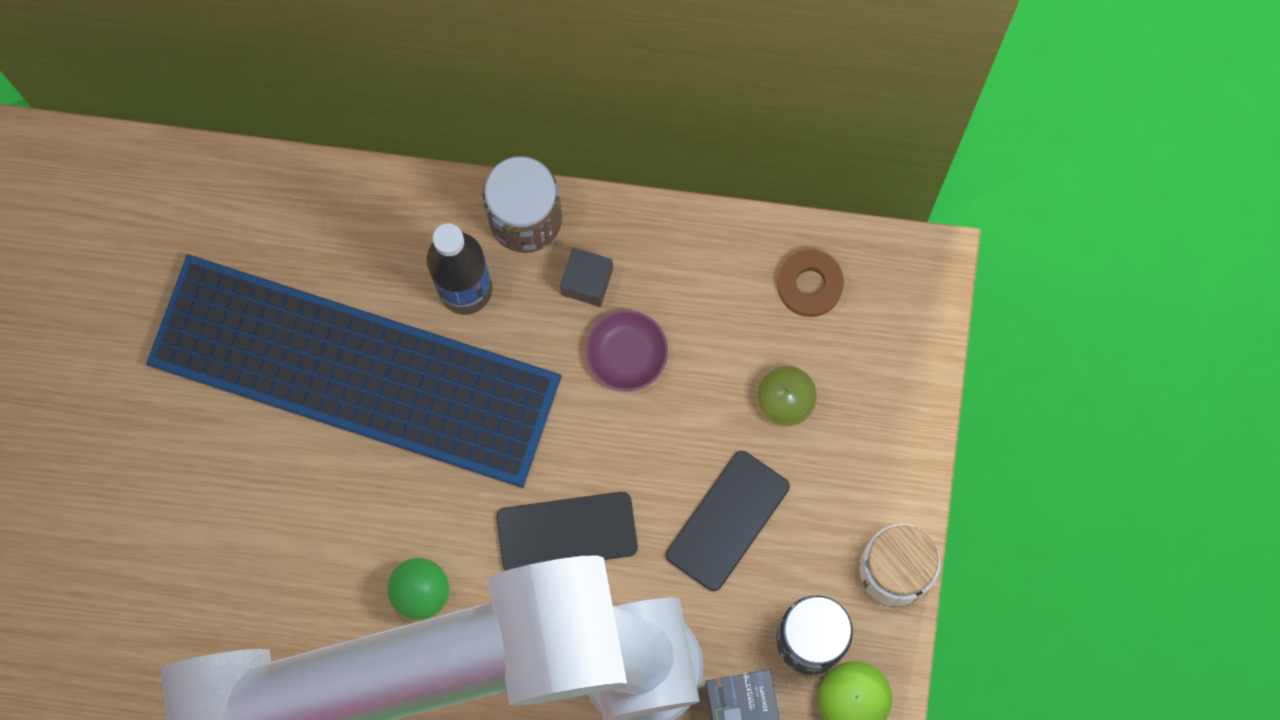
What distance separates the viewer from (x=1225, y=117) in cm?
380.6

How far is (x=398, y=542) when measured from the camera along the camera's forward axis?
273.9 cm

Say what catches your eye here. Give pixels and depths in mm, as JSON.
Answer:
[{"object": "ball", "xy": [418, 589], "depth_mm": 2663}, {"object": "bowl", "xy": [626, 350], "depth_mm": 2774}]

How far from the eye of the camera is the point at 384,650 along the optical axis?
2.148m

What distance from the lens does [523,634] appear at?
2072 millimetres

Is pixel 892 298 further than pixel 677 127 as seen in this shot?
No

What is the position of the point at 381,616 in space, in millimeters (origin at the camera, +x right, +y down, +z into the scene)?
(-277, 275, 2724)

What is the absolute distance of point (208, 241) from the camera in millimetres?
2805

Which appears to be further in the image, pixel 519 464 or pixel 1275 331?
pixel 1275 331

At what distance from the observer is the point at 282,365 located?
276.0 cm

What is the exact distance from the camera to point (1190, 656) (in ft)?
11.981

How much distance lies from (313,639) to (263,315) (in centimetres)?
35.7

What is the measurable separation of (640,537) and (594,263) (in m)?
0.300

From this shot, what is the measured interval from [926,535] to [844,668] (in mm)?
164

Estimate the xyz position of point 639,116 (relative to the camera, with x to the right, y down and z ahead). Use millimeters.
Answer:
(-1, -330, 3438)

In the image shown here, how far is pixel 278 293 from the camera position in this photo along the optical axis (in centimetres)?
277.6

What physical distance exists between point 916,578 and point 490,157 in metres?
1.340

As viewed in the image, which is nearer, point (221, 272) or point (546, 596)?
point (546, 596)
